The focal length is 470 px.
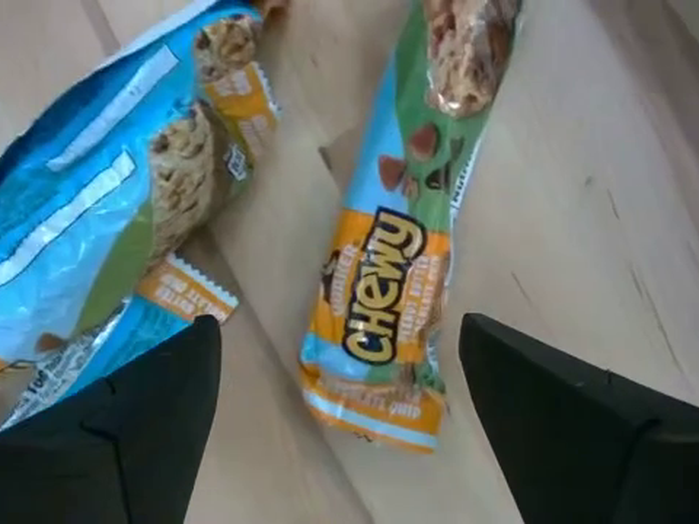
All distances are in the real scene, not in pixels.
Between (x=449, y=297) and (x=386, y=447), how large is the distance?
42 mm

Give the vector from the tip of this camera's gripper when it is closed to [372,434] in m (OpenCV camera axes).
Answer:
(0.004, 0.023, 0.004)

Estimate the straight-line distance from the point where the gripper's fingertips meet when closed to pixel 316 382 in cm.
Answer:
1.6

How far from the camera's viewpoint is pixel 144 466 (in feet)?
0.207

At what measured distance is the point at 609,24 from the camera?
0.383 ft

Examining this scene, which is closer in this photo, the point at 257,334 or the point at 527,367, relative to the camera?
the point at 527,367

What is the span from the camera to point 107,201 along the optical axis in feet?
0.327

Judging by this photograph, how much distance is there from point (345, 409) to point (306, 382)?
12 mm

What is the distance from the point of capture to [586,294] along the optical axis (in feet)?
0.382

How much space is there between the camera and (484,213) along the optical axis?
0.121 meters

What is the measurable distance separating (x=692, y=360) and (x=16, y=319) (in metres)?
0.152

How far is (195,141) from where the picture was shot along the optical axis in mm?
100

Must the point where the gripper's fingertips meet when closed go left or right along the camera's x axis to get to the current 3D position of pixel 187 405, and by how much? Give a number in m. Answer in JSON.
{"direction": "left", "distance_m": 0.028}

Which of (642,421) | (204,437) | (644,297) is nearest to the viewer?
(642,421)

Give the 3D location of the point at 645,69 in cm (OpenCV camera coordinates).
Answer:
(6.8, -4.5, 11.5)

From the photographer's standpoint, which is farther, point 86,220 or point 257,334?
point 257,334

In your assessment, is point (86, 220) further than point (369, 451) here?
No

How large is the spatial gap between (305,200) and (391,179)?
34 mm

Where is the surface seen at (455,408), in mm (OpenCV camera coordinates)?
(26, 36, 121)

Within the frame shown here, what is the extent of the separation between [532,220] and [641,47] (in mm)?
46

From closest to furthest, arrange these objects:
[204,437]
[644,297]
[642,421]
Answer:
[642,421], [204,437], [644,297]

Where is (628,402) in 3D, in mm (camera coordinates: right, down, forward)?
(40, 20, 71)

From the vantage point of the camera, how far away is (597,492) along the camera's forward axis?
70 mm

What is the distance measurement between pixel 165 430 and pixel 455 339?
75mm

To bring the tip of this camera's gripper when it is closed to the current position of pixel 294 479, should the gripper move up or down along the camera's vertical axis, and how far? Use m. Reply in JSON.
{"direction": "down", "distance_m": 0.042}

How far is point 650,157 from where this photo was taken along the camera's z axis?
0.114 m

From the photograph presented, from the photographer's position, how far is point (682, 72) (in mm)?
114
